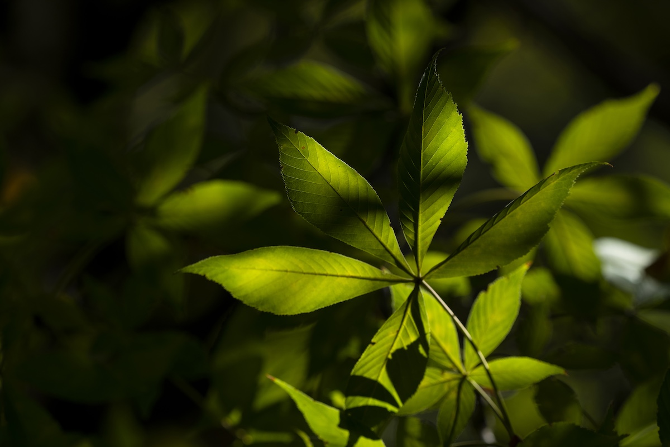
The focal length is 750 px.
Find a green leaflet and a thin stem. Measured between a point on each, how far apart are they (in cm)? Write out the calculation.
Green leaflet: at (291, 279), depth ≈ 35.9 cm
Thin stem: at (479, 355), depth ≈ 37.9 cm
Offset across the image ≈ 10.1 cm
Depth offset = 37.9 - 35.9 = 2.0 cm
Total distance = sqrt(offset across the image^2 + depth offset^2) = sqrt(10.1^2 + 2.0^2) = 10.3 cm
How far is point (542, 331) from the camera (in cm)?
43.9
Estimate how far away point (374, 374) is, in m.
0.359
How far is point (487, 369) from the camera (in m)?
0.382
